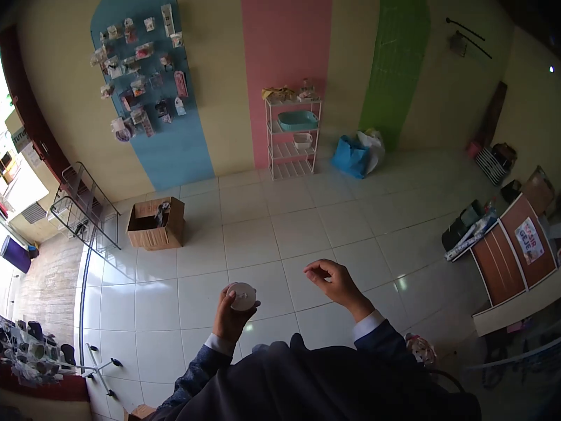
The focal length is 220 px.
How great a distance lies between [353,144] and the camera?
6.460ft

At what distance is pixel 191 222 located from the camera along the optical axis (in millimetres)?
1701

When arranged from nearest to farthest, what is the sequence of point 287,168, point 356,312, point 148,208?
point 356,312 → point 148,208 → point 287,168

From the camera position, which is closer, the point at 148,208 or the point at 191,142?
the point at 148,208

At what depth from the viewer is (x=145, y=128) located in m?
1.328

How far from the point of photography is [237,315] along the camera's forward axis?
40.2cm

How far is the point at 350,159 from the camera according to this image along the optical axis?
6.146ft

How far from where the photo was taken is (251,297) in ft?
1.360

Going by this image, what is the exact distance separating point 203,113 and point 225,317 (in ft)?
5.044

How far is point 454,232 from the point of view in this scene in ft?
4.765

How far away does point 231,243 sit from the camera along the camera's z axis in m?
1.617

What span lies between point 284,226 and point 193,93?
4.087 ft

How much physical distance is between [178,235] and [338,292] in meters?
1.457

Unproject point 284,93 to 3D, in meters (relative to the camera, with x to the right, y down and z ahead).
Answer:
(0.039, -0.831, 1.369)

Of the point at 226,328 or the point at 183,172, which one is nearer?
the point at 226,328

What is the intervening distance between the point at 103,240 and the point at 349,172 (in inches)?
95.88

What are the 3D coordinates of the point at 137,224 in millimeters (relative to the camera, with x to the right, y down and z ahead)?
(-1074, 98, 1362)

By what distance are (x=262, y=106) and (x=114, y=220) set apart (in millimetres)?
1705

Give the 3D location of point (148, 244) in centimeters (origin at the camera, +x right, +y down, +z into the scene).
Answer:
(-93.3, 23.3, 130.5)

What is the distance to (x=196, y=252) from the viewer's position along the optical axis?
1.546 metres

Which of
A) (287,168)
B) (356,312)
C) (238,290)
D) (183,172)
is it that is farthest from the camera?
(287,168)

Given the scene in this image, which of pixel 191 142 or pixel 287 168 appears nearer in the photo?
pixel 191 142

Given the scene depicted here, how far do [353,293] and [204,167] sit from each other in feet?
5.844
